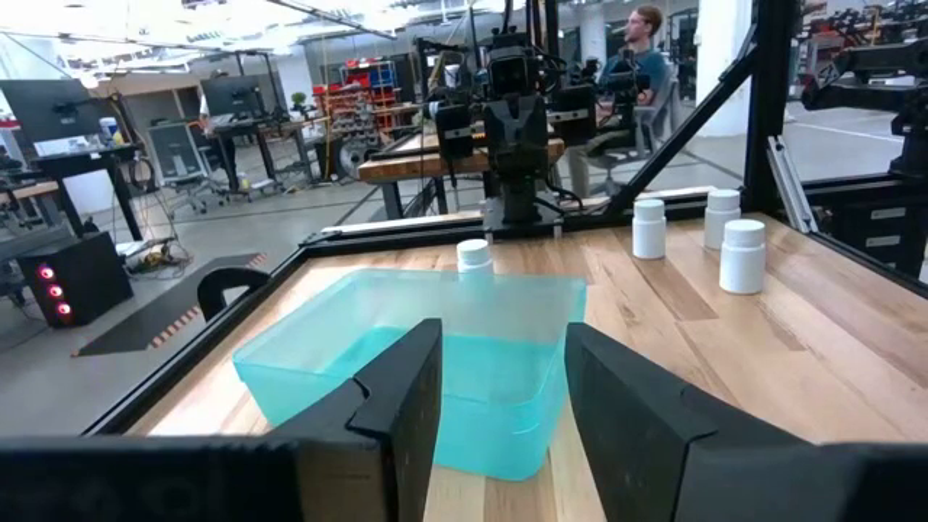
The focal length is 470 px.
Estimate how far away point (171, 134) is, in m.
4.53
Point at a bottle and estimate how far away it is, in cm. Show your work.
Pixel: (648, 224)
Endpoints: (648, 199), (648, 258)
Size in pixels = 258 - 199 = 59 px
Physical size ≈ 7.7 cm
Depth = focal length × physical size / size in pixels = 470 × 7.7 / 59 = 61.3 cm
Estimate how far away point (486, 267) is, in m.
0.54
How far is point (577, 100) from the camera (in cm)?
55.7
